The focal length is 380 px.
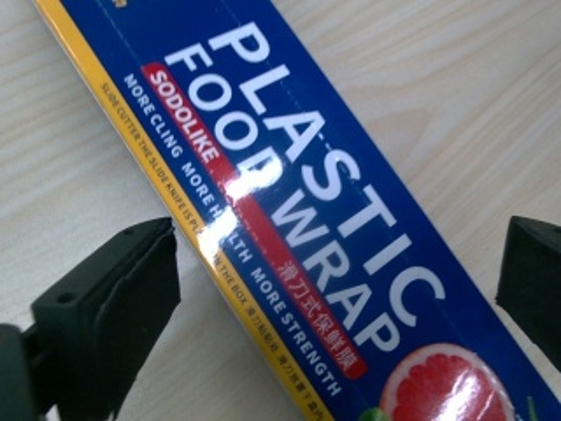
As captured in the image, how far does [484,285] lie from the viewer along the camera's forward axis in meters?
0.148

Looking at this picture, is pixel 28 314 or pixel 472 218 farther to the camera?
pixel 472 218

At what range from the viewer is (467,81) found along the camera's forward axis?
0.169 metres

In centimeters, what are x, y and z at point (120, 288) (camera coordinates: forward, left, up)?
(6.7, 2.8, -1.4)

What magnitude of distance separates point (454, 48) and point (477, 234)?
0.287 feet

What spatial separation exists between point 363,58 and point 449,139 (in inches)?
2.01

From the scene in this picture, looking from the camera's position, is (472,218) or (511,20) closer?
(472,218)

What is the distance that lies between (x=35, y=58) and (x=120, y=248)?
107mm

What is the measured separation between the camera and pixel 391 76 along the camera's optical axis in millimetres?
163

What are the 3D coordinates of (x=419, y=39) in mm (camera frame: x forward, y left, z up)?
(170, -64, 78)

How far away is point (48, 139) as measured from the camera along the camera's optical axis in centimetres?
13.7

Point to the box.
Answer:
[316,237]

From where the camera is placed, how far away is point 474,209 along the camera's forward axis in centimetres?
15.5

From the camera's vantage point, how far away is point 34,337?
60 mm

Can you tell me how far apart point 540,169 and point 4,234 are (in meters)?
0.212

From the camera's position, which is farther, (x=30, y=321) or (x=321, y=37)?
(x=321, y=37)

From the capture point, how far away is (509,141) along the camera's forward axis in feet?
0.541

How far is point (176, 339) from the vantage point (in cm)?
12.8
